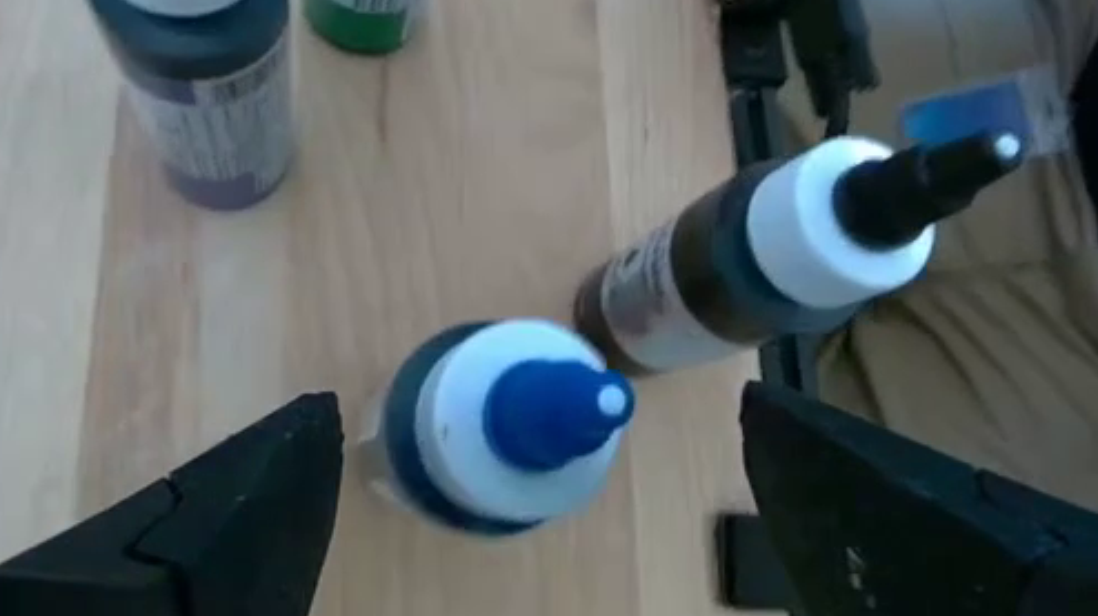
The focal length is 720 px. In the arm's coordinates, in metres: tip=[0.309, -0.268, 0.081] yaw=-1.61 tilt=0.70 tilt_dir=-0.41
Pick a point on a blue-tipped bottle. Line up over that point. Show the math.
Blue-tipped bottle: at (498, 419)
Where the gripper would land: (537, 405)
Error right in the image ~ -0.011 m
Error up in the image ~ -0.004 m
Image right, in the arm's axes = (cos(yaw), sin(yaw)) = (cos(-1.61), sin(-1.61)) = (-0.039, -0.999)
Image up, in the arm's axes = (-sin(yaw), cos(yaw)) = (0.999, -0.039)
Move = error right * image right + error up * image up = -0.011 * (-0.039, -0.999) + (-0.004) * (0.999, -0.039) = (-0.004, 0.011) m
Goal = tip + move = (0.309, -0.268) + (-0.004, 0.011) = (0.305, -0.257) m
Distance to move = sqrt((-0.004)**2 + 0.011**2) = 0.012 m
Lined up to begin with (within 0.02 m)? 0.012 < 0.02, so yes
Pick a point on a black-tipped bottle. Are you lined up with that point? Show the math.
Black-tipped bottle: at (765, 259)
Where the gripper would land: (537, 405)
Error right in the image ~ 0.044 m
Error up in the image ~ 0.027 m
Image right, in the arm's axes = (cos(yaw), sin(yaw)) = (cos(-1.61), sin(-1.61)) = (-0.039, -0.999)
Image up, in the arm's axes = (-sin(yaw), cos(yaw)) = (0.999, -0.039)
Move = error right * image right + error up * image up = 0.044 * (-0.039, -0.999) + 0.027 * (0.999, -0.039) = (0.025, -0.045) m
Goal = tip + move = (0.309, -0.268) + (0.025, -0.045) = (0.334, -0.313) m
Distance to move = sqrt(0.025**2 + (-0.045)**2) = 0.051 m
Lined up (within 0.02 m)? 0.051 >= 0.02, so no
